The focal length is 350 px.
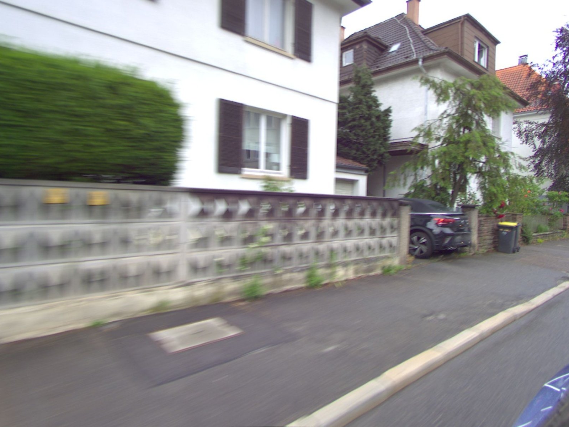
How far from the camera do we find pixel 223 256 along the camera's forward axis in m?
4.75

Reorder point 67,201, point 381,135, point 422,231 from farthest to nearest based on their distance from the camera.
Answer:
1. point 381,135
2. point 422,231
3. point 67,201

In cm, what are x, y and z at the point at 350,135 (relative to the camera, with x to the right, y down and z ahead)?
(257, -295, 1390)

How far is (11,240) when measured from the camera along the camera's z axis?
3474mm

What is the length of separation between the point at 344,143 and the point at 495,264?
26.7ft

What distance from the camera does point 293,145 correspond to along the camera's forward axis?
31.2ft

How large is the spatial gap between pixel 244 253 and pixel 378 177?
13411mm

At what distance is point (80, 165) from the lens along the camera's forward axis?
350cm

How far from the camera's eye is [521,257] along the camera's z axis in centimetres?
1009

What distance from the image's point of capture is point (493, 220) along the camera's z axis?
11194 millimetres

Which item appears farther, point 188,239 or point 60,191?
point 188,239

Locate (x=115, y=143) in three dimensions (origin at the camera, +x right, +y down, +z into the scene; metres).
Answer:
(-1.79, -0.71, 3.67)

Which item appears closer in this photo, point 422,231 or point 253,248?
point 253,248

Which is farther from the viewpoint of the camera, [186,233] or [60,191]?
[186,233]

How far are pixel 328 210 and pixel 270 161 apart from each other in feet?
13.2

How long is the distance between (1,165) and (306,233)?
13.2 feet

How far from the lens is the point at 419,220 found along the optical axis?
9303 millimetres

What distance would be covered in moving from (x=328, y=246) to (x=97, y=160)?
3.90m

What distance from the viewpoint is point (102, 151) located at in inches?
139

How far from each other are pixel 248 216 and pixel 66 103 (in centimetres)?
256

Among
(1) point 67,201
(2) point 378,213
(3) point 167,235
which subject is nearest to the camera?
(1) point 67,201

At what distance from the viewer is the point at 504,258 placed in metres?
9.63

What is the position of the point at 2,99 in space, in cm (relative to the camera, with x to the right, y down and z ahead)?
(-247, -96, 300)
